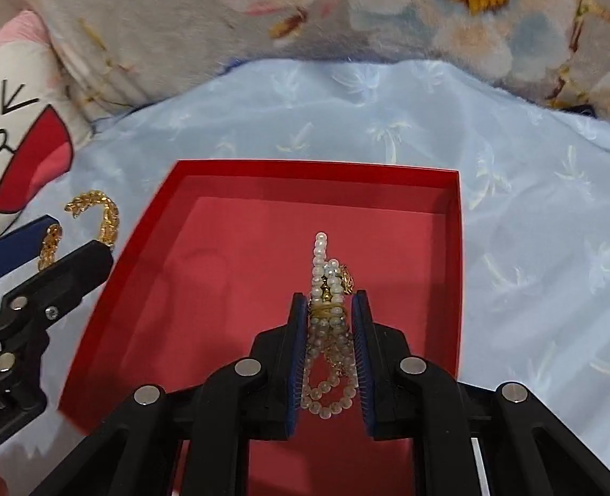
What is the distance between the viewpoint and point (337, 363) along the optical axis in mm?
109

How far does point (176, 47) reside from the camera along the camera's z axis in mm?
342

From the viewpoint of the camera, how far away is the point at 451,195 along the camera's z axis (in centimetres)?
22.4

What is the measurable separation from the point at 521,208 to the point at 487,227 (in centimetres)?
3.5

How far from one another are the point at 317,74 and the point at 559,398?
0.364m

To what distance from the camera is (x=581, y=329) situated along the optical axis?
17.2 cm

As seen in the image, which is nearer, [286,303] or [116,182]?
[286,303]

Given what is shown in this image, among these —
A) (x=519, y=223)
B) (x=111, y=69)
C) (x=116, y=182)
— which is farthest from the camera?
(x=111, y=69)

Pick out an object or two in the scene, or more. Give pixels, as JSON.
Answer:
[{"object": "pearl strand", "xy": [329, 291]}]

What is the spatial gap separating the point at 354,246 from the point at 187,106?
0.965ft

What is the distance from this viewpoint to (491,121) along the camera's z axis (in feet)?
0.807

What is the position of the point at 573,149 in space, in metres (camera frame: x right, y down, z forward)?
(0.243, -0.085, 0.218)

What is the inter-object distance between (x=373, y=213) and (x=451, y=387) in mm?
210

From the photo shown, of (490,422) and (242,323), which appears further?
(242,323)

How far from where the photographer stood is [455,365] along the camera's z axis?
147 millimetres

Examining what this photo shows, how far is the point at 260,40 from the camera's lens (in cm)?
31.7

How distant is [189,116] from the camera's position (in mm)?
377

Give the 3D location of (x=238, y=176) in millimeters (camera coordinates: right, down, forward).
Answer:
(-58, -61, 279)
